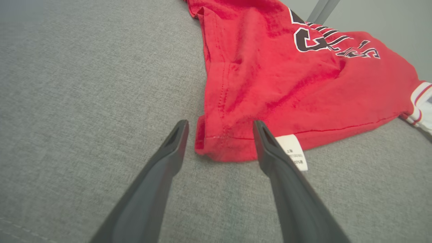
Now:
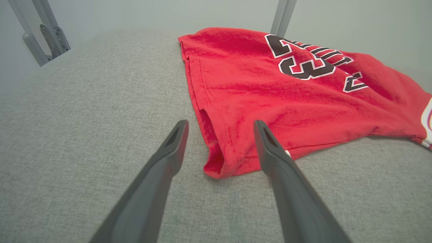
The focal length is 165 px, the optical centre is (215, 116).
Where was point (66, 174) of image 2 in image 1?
[68, 124]
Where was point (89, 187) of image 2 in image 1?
[95, 146]
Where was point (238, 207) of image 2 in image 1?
[269, 209]
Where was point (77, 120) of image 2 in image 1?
[90, 62]
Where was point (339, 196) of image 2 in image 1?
[377, 218]
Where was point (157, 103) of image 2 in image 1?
[188, 65]
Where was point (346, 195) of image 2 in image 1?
[385, 219]
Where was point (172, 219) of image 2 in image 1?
[191, 207]
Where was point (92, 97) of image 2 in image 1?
[112, 39]
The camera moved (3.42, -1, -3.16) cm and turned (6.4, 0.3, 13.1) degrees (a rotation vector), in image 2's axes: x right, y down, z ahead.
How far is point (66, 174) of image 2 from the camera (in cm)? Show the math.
In image 1: (68, 124)
Lens distortion: too large to triangulate
Depth by eye ≈ 14.3 cm
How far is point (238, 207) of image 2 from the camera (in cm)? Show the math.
In image 1: (269, 209)
Lens distortion: small
Without the rotation = (269, 209) rotated by (-6.4, -0.3, -13.1) degrees = (295, 219)
Disparity in x = 295 - 238 = 57 px
Pixels from centre = 295 - 215 = 80 px
Depth = (focal length * move right - pixels from centre * move ahead) / disparity = (165 * 3.42 - 80 * (-3.16)) / 57 = (564.3 - (-252.8)) / 57 = 817.1 / 57 = 14.3 cm
